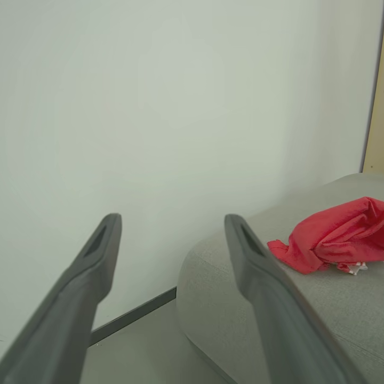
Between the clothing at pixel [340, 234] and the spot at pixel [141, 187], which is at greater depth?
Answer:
the spot at pixel [141, 187]
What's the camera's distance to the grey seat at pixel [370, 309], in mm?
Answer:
approximately 416 millimetres
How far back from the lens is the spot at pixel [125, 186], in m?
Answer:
approximately 0.77 metres
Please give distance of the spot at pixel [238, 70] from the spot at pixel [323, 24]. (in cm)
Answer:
approximately 59 centimetres
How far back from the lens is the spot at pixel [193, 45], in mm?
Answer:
approximately 805 millimetres
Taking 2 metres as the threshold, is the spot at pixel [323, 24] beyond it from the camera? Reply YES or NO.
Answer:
NO
